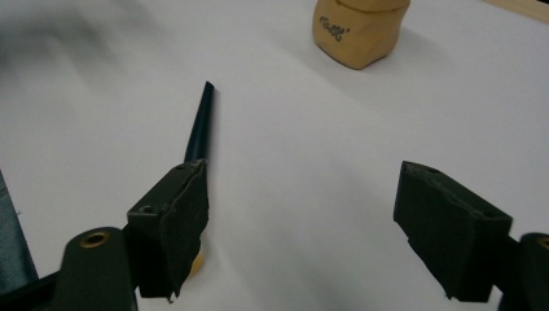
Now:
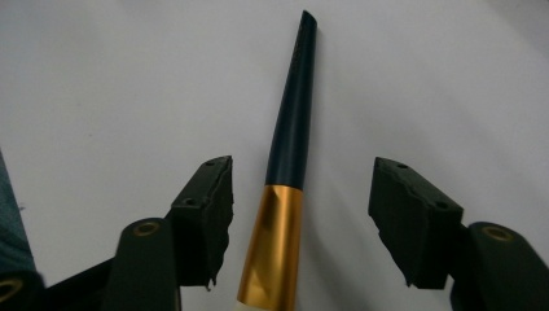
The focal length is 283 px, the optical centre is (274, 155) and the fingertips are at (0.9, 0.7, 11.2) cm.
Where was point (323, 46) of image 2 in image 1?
[221, 99]
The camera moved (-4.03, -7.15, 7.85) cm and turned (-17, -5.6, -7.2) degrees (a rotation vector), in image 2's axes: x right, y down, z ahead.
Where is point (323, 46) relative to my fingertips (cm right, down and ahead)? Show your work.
Same point in image 1: (221, 99)
Lens distortion: small
Without the rotation = (221, 99) rotated by (17, 5.6, 7.2) degrees = (259, 0)
Parallax in x = 259 - 323 = -64 px
Pixels from centre = 259 - 274 = -15 px
Depth = (focal length * move right - pixels from centre * move ahead) / parallax = (283 * (-4.03) - (-15) * 7.85) / (-64) = (-1140.49 - (-117.75)) / (-64) = -1022.74 / (-64) = 16.0 cm
Right of the camera = (x - centre x) * depth / focal length = (323 - 274) * 16.0 / 283 = 2.8 cm
Down from the camera = (y - centre y) * depth / focal length = (46 - 155) * 16.0 / 283 = -6.2 cm
From the fingertips = (right, down, depth) - fingertips = (2.8, -6.2, 16.0) - (0.9, 0.7, 11.2) = (1.9, -6.9, 4.8) cm
Would the fingertips close on that exact spot? no
